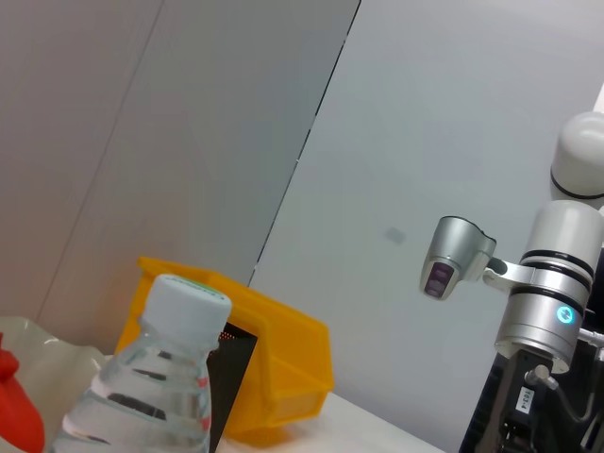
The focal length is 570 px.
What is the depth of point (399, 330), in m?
0.889
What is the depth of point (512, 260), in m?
0.851
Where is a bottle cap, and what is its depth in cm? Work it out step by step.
Location: (187, 310)
Edges: (148, 294), (222, 328)
Size in the image = √((222 − 148)² + (328 − 294)²) = 81 px
Actual size ≈ 3.1 cm
Distance = focal length × actual size ÷ size in the image = 570 × 3.1 ÷ 81 = 21.8 cm
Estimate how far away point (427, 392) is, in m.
0.869
